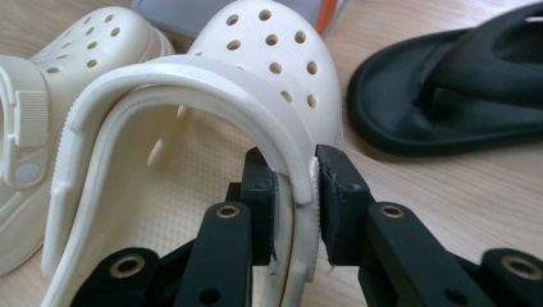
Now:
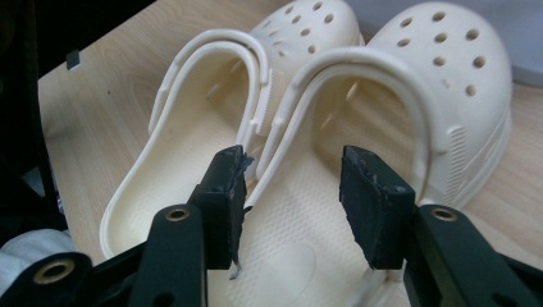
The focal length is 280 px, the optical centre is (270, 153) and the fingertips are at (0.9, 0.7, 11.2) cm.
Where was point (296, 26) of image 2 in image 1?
[87, 38]
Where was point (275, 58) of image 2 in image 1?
[38, 77]
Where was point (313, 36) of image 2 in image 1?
[97, 50]
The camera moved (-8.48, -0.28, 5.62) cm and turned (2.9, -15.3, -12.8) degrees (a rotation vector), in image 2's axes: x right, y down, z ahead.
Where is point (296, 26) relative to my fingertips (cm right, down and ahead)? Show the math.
Same point in image 1: (87, 38)
Lens distortion: small
With the camera's turn undone = (87, 38) rotated by (-2.9, 15.3, 12.8) degrees = (205, 41)
Disparity in x = 205 - 296 = -91 px
Pixels from centre = 205 - 270 = -65 px
Depth = (focal length · move right - pixels from centre · move ahead) / disparity = (280 · (-8.48) - (-65) · 5.62) / (-91) = (-2374.4 - (-365.3)) / (-91) = -2009.1 / (-91) = 22.1 cm
Right of the camera = (x - centre x) · depth / focal length = (296 - 270) · 22.1 / 280 = 2.1 cm
Down from the camera = (y - centre y) · depth / focal length = (26 - 153) · 22.1 / 280 = -10.0 cm
Offset = (right, down, depth) - fingertips = (2.1, -10.0, 22.1) - (0.9, 0.7, 11.2) = (1.2, -10.7, 10.9) cm
Between the fingers? no
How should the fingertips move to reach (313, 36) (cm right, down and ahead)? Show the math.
Same point in image 1: (97, 50)
Lens distortion: small
With the camera's turn undone = (97, 50) rotated by (-2.9, 15.3, 12.8) degrees = (210, 52)
Disparity in x = 210 - 313 = -103 px
Pixels from centre = 210 - 270 = -60 px
Depth = (focal length · move right - pixels from centre · move ahead) / disparity = (280 · (-8.48) - (-60) · 5.62) / (-103) = (-2374.4 - (-337.2)) / (-103) = -2037.2 / (-103) = 19.8 cm
Right of the camera = (x - centre x) · depth / focal length = (313 - 270) · 19.8 / 280 = 3.0 cm
Down from the camera = (y - centre y) · depth / focal length = (36 - 153) · 19.8 / 280 = -8.3 cm
Offset = (right, down, depth) - fingertips = (3.0, -8.3, 19.8) - (0.9, 0.7, 11.2) = (2.1, -9.0, 8.6) cm
Between the fingers? no
